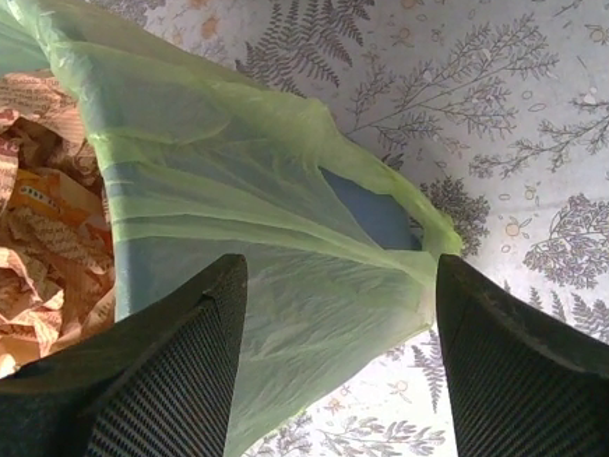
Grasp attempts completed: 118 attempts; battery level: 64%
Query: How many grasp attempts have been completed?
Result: A total of 118 grasp attempts have been completed.
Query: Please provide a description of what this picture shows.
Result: A translucent green sheet of thin, bag-like material lies on a pale patterned surface between two black ridged gripper fingers, with crumpled brown printed material at the left.
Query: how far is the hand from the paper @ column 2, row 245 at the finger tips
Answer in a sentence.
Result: The straight-line distance between the gripper tips and the paper @ column 2, row 245 is 12.8 cm.
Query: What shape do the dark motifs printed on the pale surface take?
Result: Fern fronds and leafy sprigs
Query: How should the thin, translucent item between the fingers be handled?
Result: It should be gripped gently by a gathered fold and lifted slowly so that it does not tear.
